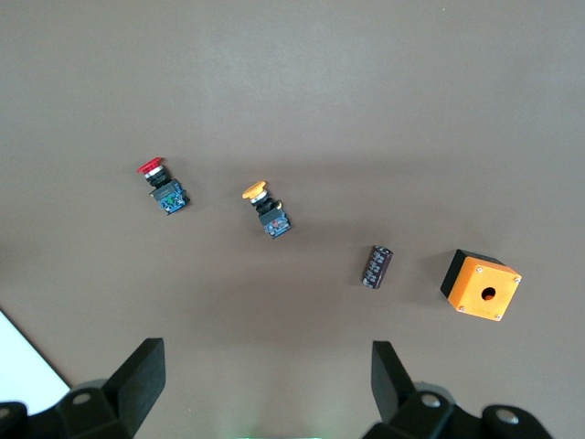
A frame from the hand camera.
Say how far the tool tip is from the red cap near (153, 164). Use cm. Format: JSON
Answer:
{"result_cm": 40.4}
